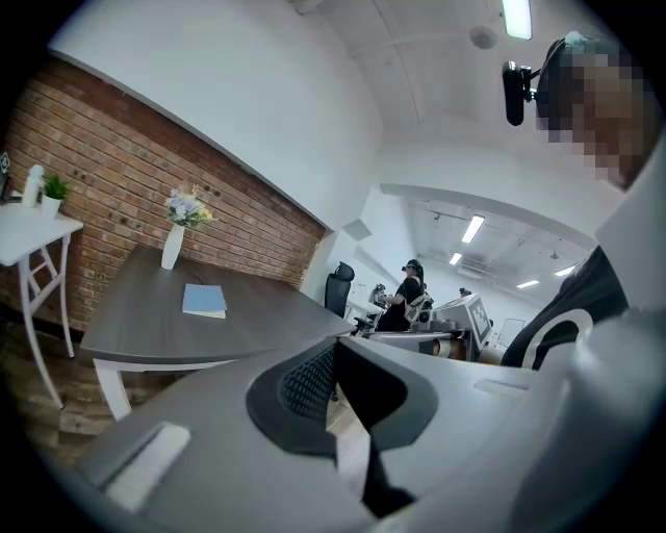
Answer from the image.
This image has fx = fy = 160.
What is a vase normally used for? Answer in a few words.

holding flowers

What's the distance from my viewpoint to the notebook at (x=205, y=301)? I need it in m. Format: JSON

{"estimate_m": 0.47}

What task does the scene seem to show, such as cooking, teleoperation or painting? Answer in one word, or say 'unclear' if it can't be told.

unclear

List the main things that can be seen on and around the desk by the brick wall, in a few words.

vase of flowers, blue book, small white table, potted plant

